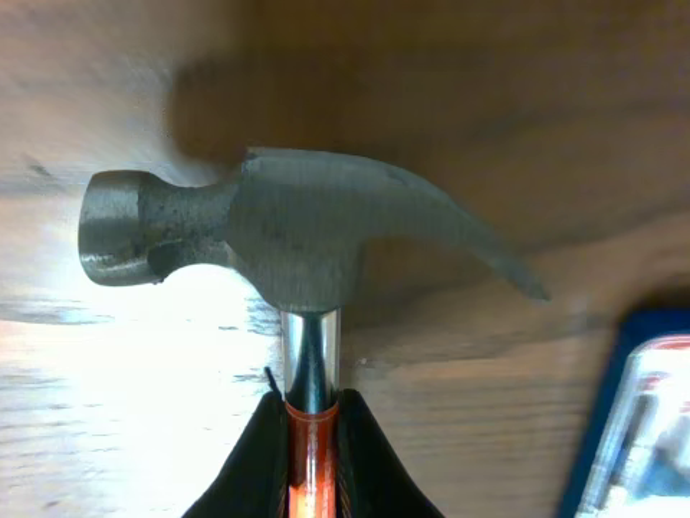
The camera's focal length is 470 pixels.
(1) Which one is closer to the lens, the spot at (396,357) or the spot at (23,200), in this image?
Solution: The spot at (23,200) is nearer.
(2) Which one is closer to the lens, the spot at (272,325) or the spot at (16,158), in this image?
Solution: The spot at (16,158) is nearer.
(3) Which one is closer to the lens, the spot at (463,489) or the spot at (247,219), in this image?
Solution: The spot at (247,219) is nearer.
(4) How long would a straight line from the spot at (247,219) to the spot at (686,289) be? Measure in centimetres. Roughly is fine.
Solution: Looks like 10 centimetres.
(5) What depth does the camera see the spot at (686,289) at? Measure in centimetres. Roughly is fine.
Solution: Roughly 11 centimetres.
